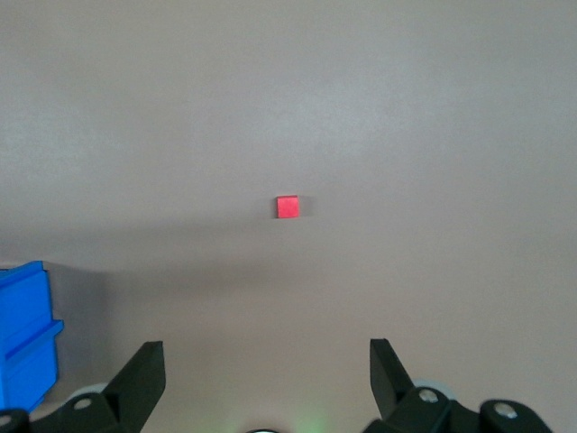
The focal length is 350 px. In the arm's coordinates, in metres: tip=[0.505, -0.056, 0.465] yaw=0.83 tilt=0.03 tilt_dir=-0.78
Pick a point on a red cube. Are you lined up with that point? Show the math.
Red cube: pixel (287, 203)
Going straight down, the gripper lands at: (282, 215)
Error right in the image ≈ 0.009 m
Error up in the image ≈ 0.019 m
Image right, in the arm's axes = (cos(yaw), sin(yaw)) = (cos(0.83), sin(0.83)) = (0.675, 0.738)
Image up, in the arm's axes = (-sin(yaw), cos(yaw)) = (-0.738, 0.675)
Move = error right · image right + error up · image up = 0.009 · (0.675, 0.738) + 0.019 · (-0.738, 0.675) = (-0.008, 0.019) m
Target = tip + move = (0.505, -0.056) + (-0.008, 0.019) = (0.497, -0.037) m
Distance to move = √((-0.008)² + 0.019²) = 0.021 m
Lined up (within 0.02 m)? 0.021 ≥ 0.02, so no
